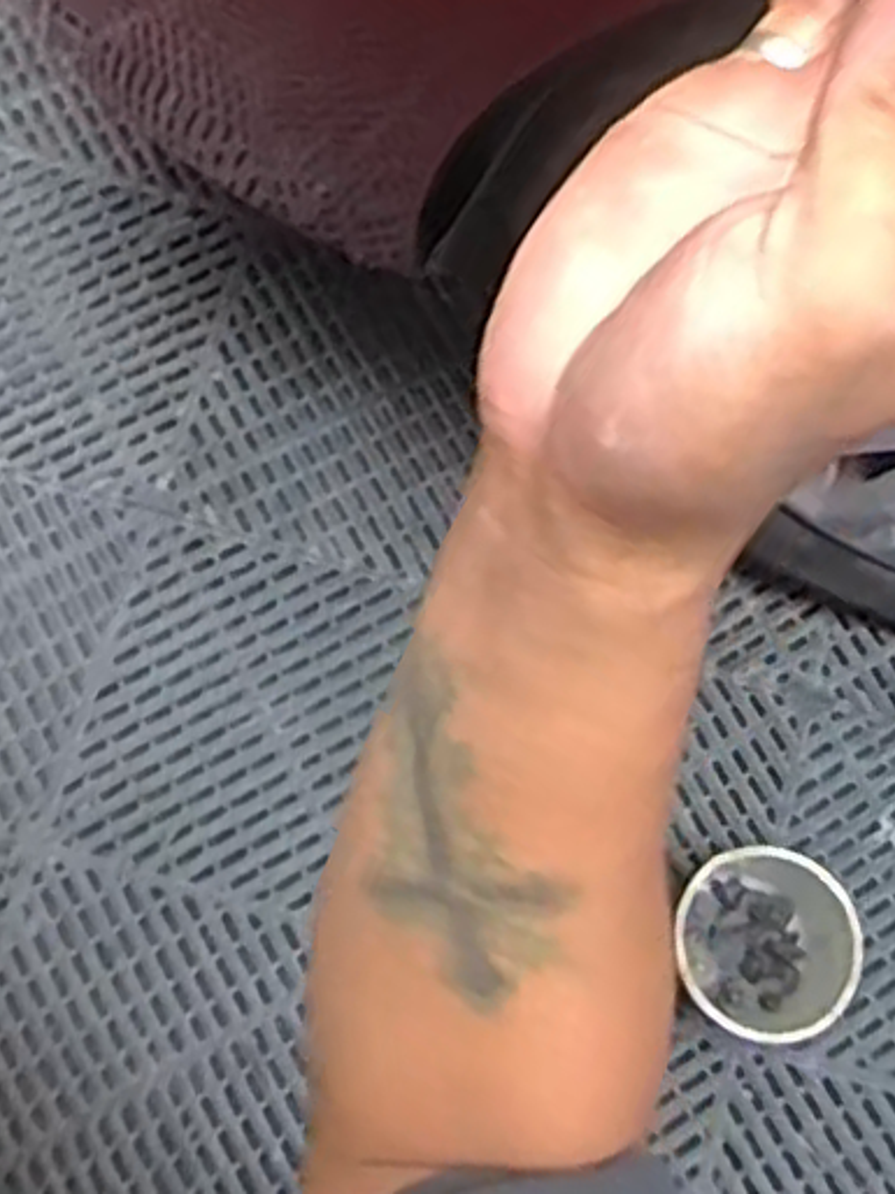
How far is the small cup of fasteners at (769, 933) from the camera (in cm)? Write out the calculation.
Endpoints: (768, 845), (768, 1046)
Physical size ≈ 10.7 cm
Size in the image = 1046 − 845 = 201 px
Focal length ≈ 1400 px
Depth = focal length × physical size / size in the image = 1400 × 10.7 / 201 = 74.5 cm
